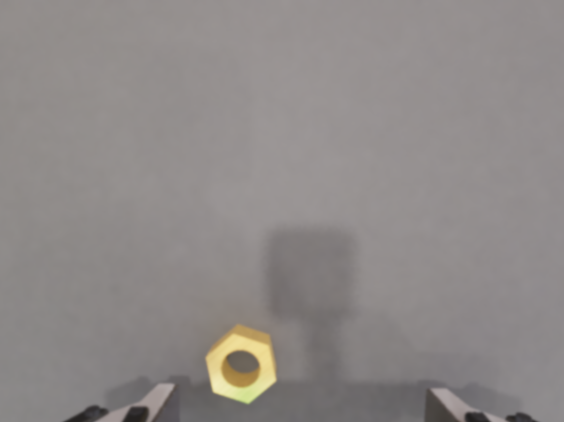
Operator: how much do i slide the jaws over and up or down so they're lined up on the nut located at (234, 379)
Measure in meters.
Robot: left 0.028 m / up 0.010 m
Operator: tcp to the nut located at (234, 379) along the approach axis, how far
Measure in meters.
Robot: 0.005 m
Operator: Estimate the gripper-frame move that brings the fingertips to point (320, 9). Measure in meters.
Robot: right 0.007 m / up 0.161 m / forward 0.013 m
